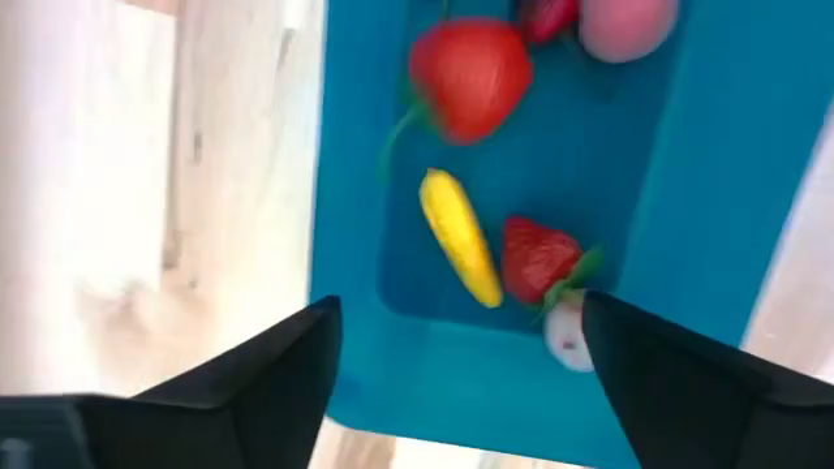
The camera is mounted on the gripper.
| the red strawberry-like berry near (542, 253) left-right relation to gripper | Right |
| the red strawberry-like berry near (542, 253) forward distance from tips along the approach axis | 2.0 inches |
